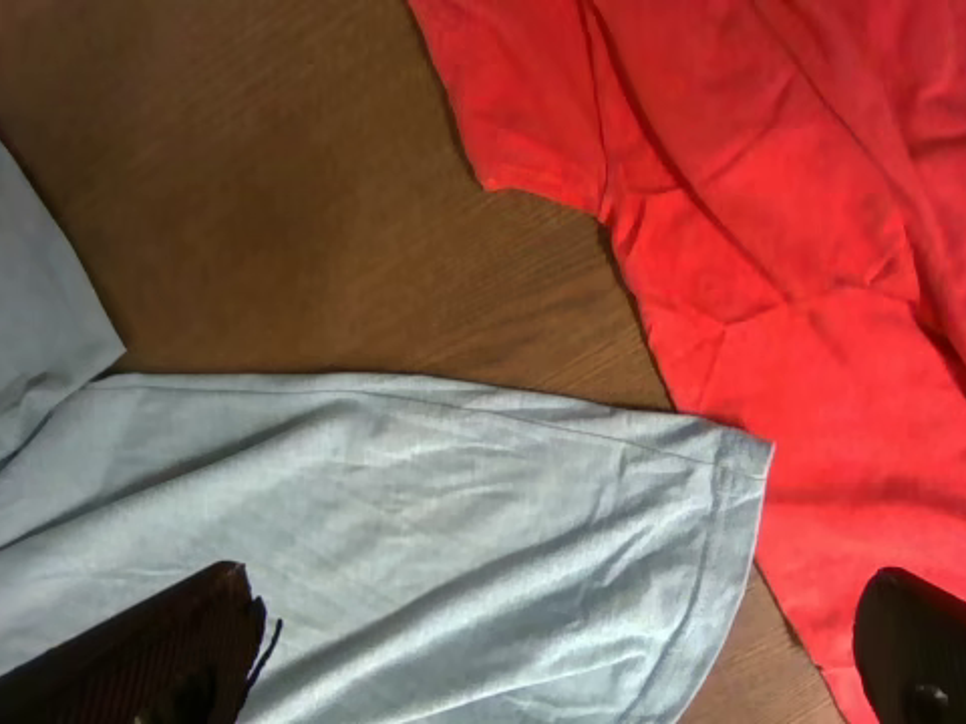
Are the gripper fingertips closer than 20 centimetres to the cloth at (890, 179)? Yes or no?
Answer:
no
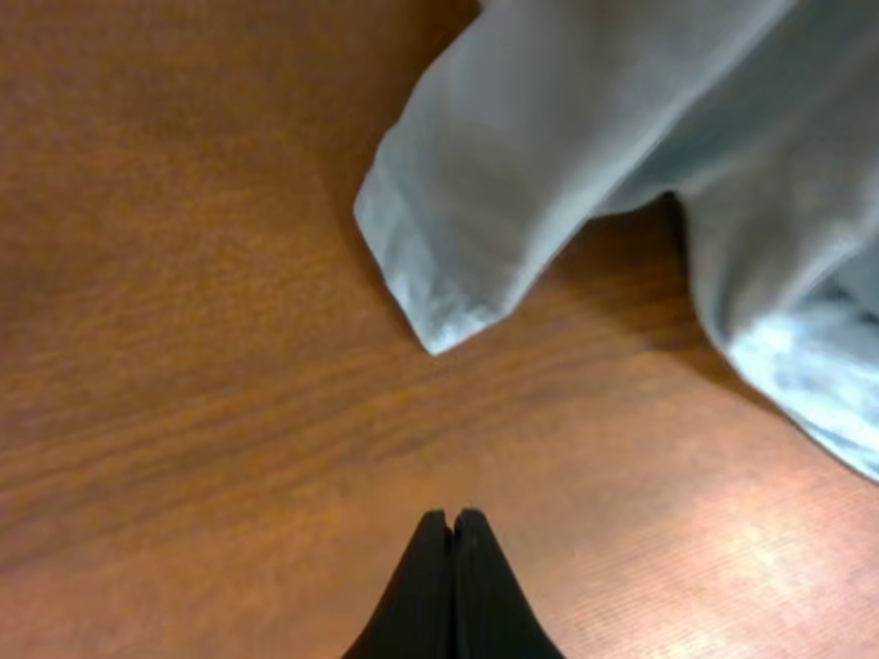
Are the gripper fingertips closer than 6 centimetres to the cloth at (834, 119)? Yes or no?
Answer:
no
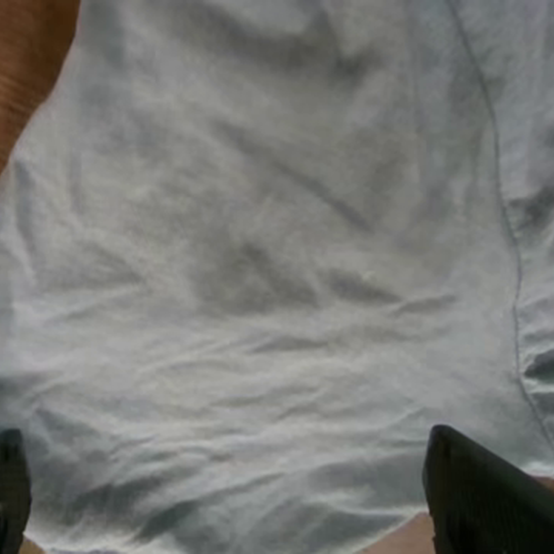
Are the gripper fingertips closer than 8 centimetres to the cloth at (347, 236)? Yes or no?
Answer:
yes
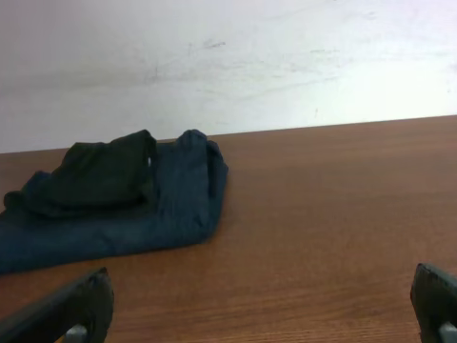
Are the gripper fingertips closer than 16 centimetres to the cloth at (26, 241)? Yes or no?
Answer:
no
